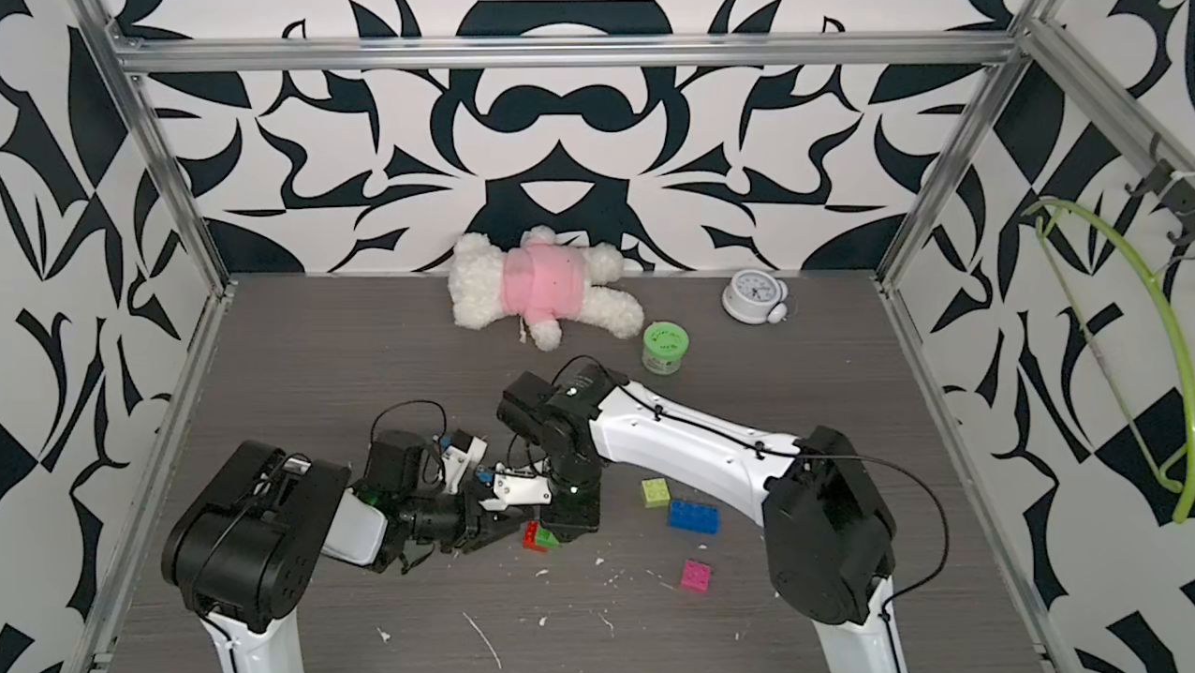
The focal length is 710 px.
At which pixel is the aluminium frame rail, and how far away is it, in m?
(586, 44), 0.948 m
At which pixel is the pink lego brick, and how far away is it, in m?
(696, 577), 0.879 m
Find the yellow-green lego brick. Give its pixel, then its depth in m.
(655, 496), 0.956 m
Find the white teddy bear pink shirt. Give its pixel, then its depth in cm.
(550, 284), 109.7 cm
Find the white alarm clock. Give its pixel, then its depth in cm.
(753, 294), 116.1 cm
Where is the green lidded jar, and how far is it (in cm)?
(664, 343), 108.2 cm
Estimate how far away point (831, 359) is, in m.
1.133
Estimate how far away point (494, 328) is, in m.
1.135
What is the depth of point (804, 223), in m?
1.197
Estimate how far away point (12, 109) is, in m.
0.791
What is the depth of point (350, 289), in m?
1.239
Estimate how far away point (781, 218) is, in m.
1.189
